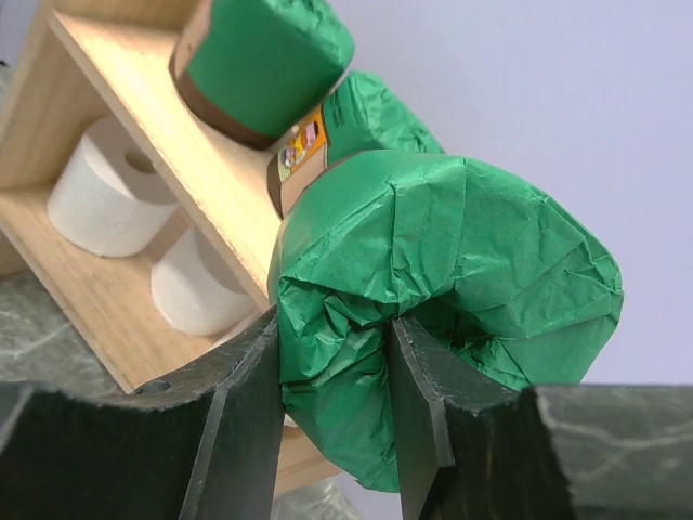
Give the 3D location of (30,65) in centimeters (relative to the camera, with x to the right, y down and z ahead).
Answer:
(-24.4, -14.5, 31.8)

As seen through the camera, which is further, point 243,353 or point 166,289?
point 166,289

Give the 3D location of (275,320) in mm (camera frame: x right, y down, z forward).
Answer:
(-22, 18, 120)

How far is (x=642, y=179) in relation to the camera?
456mm

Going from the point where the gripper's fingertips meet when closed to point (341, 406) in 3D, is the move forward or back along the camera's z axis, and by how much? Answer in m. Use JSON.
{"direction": "back", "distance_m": 0.020}

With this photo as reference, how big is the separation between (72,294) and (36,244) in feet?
0.196

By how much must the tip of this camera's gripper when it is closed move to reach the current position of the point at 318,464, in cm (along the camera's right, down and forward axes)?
(-2.3, 14.2, 18.1)

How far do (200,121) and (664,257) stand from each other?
49.6cm

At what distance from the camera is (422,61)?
50.1 cm

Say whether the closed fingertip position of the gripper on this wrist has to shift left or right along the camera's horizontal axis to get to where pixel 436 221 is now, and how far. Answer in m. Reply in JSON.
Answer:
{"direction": "right", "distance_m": 0.028}

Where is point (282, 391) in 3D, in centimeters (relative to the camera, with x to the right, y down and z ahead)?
(-2.1, 3.8, 12.1)

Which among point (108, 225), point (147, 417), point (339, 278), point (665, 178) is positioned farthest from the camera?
point (665, 178)

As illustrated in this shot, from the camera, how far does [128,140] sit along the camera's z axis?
1.385ft

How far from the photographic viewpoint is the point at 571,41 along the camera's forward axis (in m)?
0.442

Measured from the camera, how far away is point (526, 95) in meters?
0.475

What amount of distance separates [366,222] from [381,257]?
0.035 ft

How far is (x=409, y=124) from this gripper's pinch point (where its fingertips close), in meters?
0.207

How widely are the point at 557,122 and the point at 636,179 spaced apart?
0.104 metres

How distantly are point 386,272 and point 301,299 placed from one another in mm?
25

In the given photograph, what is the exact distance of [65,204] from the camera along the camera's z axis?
1.358ft

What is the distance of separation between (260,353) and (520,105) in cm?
48.0

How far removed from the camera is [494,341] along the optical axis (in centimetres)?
13.7

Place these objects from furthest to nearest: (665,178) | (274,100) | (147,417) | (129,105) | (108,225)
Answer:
(665,178) → (108,225) → (274,100) → (129,105) → (147,417)

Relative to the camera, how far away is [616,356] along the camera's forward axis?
1.710 feet

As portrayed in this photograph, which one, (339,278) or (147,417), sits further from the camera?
(339,278)

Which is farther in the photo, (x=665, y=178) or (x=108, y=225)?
(x=665, y=178)

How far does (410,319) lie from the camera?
123 mm
